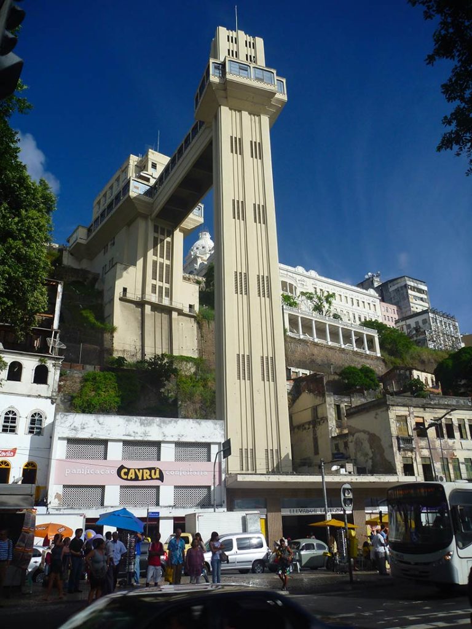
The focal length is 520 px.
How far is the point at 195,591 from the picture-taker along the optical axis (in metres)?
4.43

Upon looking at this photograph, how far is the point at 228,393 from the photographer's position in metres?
37.0

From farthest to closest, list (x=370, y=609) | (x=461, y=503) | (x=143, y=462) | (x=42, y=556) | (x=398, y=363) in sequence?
(x=398, y=363) → (x=143, y=462) → (x=42, y=556) → (x=461, y=503) → (x=370, y=609)

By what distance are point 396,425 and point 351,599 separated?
26.4 m

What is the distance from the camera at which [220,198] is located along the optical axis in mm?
44094

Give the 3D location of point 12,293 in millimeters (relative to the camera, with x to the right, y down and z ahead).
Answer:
(-8948, -849, 20719)

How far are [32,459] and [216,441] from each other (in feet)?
34.8

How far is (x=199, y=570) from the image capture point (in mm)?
13812

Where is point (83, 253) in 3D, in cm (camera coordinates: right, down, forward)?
(-2051, -816, 6975)

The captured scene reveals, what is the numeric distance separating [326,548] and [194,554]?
13.3m

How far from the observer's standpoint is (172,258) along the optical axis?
6253 cm

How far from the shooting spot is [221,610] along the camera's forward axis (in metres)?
4.15

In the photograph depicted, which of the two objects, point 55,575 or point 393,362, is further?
point 393,362

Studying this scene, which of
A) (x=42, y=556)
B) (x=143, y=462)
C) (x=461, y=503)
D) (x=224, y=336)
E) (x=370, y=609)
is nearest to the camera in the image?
(x=370, y=609)

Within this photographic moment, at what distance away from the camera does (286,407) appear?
127 ft

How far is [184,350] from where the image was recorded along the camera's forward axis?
190ft

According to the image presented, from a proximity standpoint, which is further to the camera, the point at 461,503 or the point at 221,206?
the point at 221,206

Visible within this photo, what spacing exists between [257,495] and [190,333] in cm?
3101

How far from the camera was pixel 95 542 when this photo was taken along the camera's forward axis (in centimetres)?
1199

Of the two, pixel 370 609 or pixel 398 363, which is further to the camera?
pixel 398 363

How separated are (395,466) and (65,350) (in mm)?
30608

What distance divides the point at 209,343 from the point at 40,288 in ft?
128

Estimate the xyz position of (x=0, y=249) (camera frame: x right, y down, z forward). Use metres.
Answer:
(-8.75, -2.44, 19.25)
